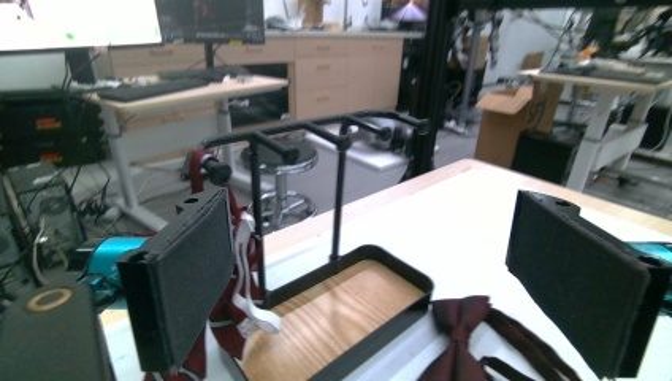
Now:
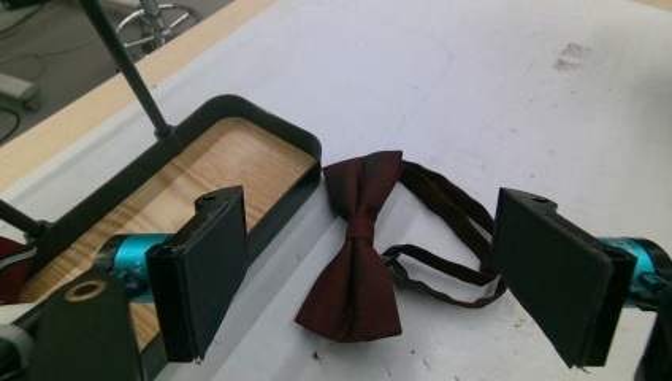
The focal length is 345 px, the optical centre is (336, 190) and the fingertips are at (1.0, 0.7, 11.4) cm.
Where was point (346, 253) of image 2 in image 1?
[451, 349]
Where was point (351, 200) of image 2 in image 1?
[453, 320]
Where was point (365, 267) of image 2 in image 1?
[464, 361]
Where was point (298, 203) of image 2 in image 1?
[412, 321]
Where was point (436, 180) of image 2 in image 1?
[515, 324]
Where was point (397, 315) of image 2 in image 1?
out of view
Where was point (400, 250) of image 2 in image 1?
[488, 362]
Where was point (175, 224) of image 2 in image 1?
[332, 313]
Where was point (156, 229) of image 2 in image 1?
[320, 313]
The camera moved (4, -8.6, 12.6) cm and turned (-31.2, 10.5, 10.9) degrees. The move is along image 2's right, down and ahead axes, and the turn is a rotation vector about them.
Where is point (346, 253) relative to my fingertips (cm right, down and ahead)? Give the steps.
Same point in image 1: (451, 349)
Lens distortion: small
Without the rotation = (451, 349) rotated by (31.2, -10.5, -10.9) degrees = (385, 133)
Disparity in y = 133 - 253 = -120 px
Pixels from centre = 133 - 190 = -57 px
Depth = (focal length · move down - pixels from centre · move ahead) / disparity = (345 · (-8.6) - (-57) · 12.6) / (-120) = (-2967 - (-718.2)) / (-120) = -2248.8 / (-120) = 18.7 cm
Right of the camera = (x - centre x) · depth / focal length = (346 - 336) · 18.7 / 345 = 0.5 cm
Down from the camera = (y - centre y) · depth / focal length = (253 - 190) · 18.7 / 345 = 3.4 cm
Offset = (right, down, depth) - fingertips = (0.5, 3.4, 18.7) - (1.0, 0.7, 11.4) = (-0.5, 2.7, 7.3) cm
Between the fingers? no
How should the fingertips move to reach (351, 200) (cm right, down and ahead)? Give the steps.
Same point in image 1: (453, 320)
Lens distortion: small
Without the rotation = (453, 320) rotated by (31.2, -10.5, -10.9) degrees = (385, 108)
Disparity in y = 108 - 200 = -92 px
Pixels from centre = 108 - 190 = -82 px
Depth = (focal length · move down - pixels from centre · move ahead) / disparity = (345 · (-8.6) - (-82) · 12.6) / (-92) = (-2967 - (-1033.2)) / (-92) = -1933.8 / (-92) = 21.0 cm
Right of the camera = (x - centre x) · depth / focal length = (351 - 336) · 21.0 / 345 = 0.9 cm
Down from the camera = (y - centre y) · depth / focal length = (200 - 190) · 21.0 / 345 = 0.6 cm
Offset = (right, down, depth) - fingertips = (0.9, 0.6, 21.0) - (1.0, 0.7, 11.4) = (-0.1, -0.1, 9.6) cm
Between the fingers? no
